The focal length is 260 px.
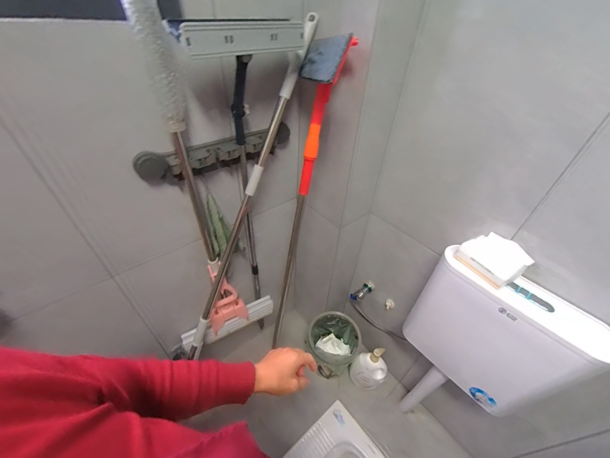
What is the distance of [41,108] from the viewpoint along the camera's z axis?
1.511 ft

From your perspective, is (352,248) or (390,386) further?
(390,386)

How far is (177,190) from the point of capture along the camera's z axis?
69.5 cm

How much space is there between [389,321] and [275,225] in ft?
2.190

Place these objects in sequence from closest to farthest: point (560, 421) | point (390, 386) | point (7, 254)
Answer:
point (7, 254) → point (560, 421) → point (390, 386)

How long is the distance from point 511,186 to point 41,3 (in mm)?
960

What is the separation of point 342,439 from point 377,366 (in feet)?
1.247

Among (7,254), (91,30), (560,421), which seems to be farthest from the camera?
(560,421)

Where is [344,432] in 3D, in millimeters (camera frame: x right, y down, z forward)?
(181, 939, 1190)

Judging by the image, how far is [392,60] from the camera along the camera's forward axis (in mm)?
626

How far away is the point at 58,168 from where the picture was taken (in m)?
0.557

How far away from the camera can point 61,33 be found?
0.437 meters

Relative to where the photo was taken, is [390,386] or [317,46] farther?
[390,386]

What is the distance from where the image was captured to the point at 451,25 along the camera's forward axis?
0.611 m

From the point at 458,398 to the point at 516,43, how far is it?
1256 millimetres

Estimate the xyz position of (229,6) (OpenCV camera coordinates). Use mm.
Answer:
(-170, -500, 577)

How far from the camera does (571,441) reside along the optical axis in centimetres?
76.0

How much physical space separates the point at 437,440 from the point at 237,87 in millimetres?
1515

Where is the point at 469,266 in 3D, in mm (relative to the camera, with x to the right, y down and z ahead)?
(418, 96, 655)

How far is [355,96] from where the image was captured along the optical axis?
658 millimetres

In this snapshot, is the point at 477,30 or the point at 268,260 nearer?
the point at 477,30

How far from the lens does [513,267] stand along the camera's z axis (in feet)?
1.960

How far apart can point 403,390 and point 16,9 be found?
1670 mm
